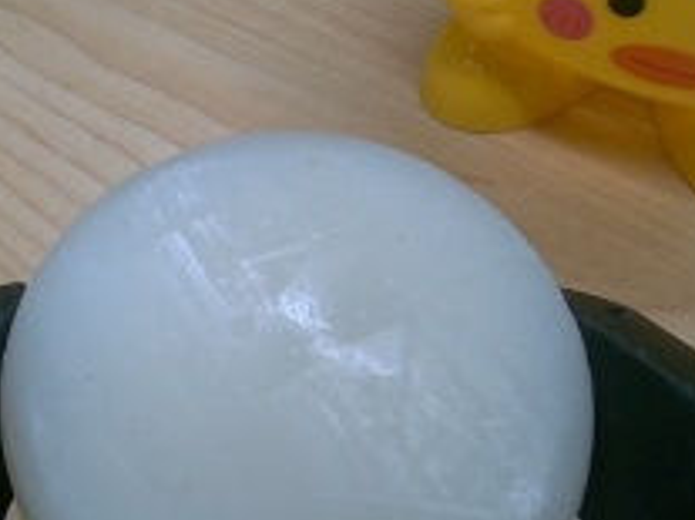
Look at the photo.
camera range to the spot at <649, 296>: 6.1 in
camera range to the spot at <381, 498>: 2.7 in
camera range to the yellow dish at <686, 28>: 5.0 in
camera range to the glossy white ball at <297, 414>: 2.7 in
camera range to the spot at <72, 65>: 7.1 in
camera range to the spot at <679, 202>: 6.7 in
